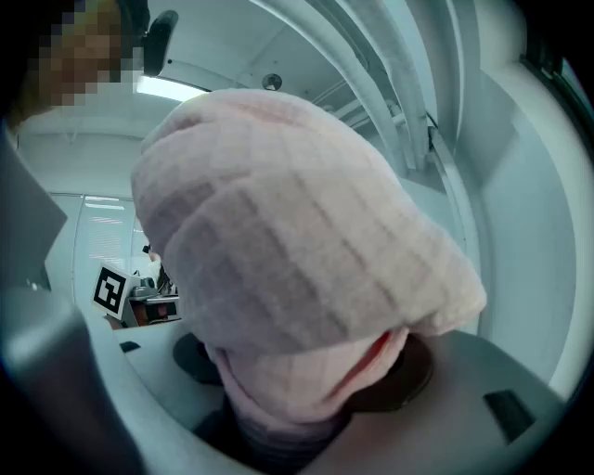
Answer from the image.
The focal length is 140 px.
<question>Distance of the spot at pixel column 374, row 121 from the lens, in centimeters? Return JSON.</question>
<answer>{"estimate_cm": 64.5}</answer>
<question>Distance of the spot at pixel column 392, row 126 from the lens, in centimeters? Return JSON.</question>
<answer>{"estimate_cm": 65.6}</answer>
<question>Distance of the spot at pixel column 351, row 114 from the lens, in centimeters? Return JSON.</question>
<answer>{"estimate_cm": 124.8}</answer>
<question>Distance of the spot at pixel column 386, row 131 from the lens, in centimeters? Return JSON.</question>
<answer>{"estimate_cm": 69.6}</answer>
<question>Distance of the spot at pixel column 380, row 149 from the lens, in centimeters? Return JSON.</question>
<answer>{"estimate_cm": 138.7}</answer>
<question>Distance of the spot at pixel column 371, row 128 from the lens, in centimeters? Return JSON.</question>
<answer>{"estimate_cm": 143.7}</answer>
